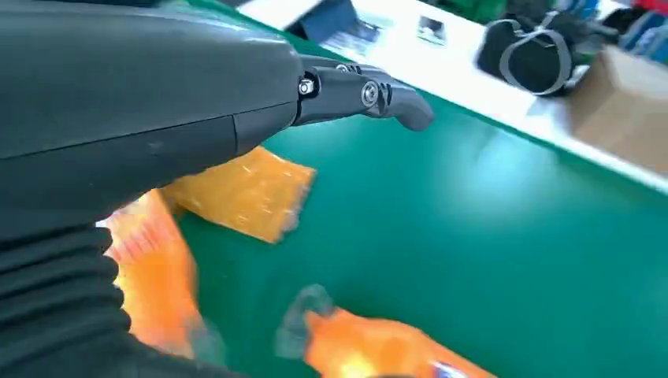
Let me know the depth of the spot at pixel (534, 87). Reply in plain English.
The distance from the camera to the spot at pixel (534, 87) is 0.754 m.
